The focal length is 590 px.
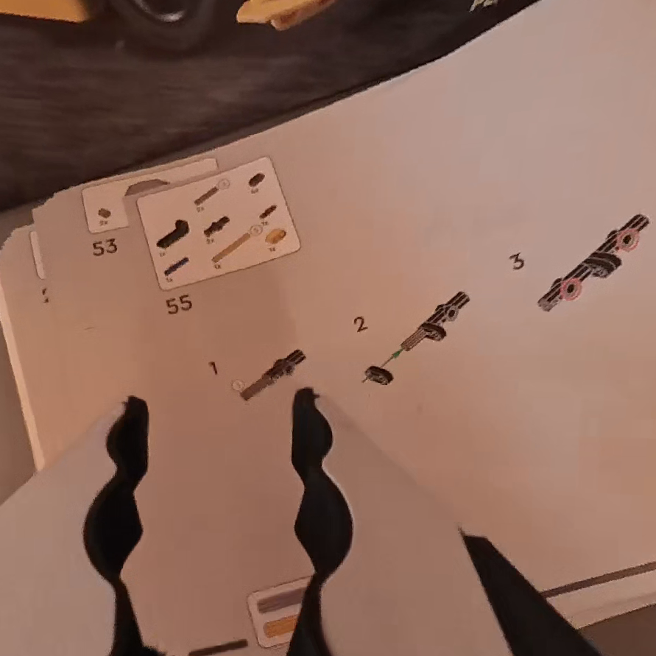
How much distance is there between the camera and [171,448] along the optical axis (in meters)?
0.193

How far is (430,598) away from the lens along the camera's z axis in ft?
0.262

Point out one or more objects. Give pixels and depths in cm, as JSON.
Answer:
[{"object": "open instruction booklet", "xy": [476, 396], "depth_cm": 20.9}]

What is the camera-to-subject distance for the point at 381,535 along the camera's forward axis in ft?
0.303

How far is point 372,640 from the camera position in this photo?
0.233 ft

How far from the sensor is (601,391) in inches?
7.94

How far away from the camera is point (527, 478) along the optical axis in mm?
196
